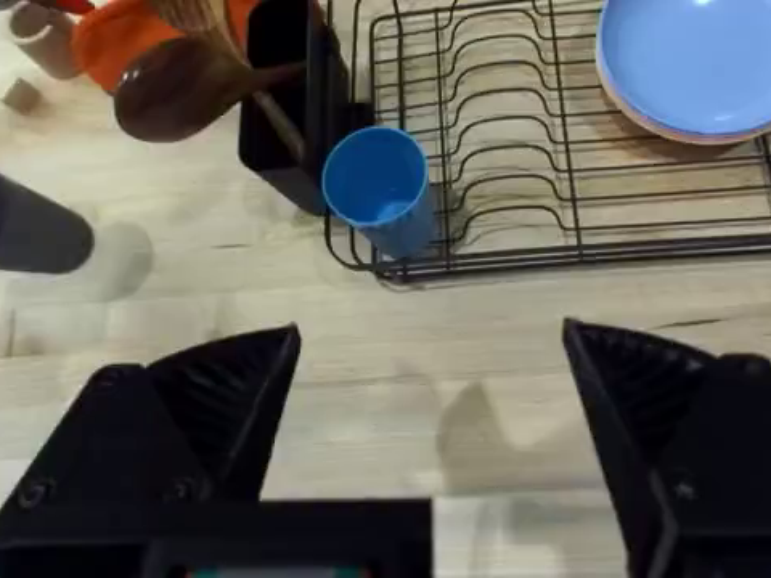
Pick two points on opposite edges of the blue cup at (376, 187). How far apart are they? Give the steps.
Physical size: about 9.6 cm
Edge pixels: (369, 127), (384, 253)
Size in pixels = sqrt((384 - 369)^2 + (253 - 127)^2) = 127 px
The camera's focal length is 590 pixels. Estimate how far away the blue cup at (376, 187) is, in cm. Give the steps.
Distance from the camera = focal length * physical size / size in pixels = 590 * 9.6 / 127 = 44.6 cm
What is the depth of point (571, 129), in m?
0.528
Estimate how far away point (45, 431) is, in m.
0.519
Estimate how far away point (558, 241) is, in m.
0.503
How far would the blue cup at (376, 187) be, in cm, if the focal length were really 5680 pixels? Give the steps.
Distance from the camera = focal length * physical size / size in pixels = 5680 * 9.6 / 127 = 429.4 cm
